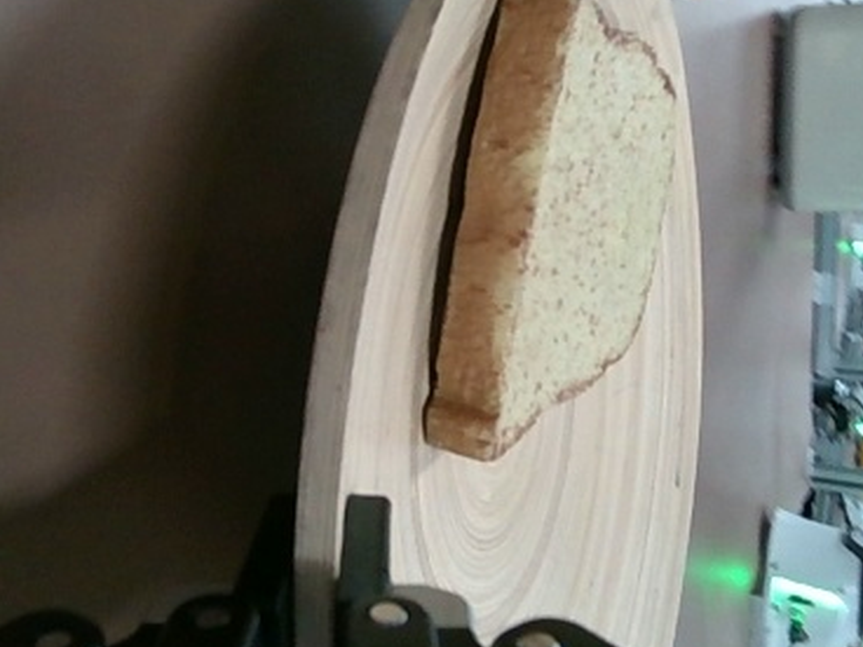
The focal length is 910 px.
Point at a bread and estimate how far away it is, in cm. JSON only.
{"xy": [568, 165], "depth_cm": 22.8}
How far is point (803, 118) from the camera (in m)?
1.07
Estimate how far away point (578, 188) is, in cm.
23.8
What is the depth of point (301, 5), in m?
0.23
